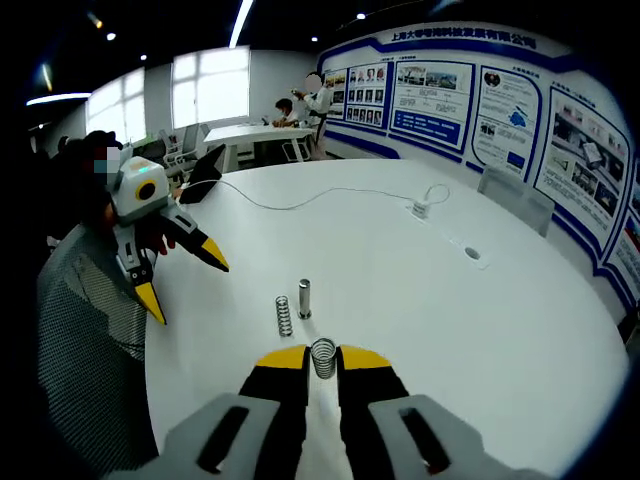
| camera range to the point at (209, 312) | 24.0 cm |
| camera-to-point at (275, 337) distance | 22.5 cm |
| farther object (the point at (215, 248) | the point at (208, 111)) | The point at (208, 111) |
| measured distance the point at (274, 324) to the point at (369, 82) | 350.7 cm |
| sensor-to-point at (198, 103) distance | 288.7 cm |
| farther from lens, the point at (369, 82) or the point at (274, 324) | The point at (369, 82) |
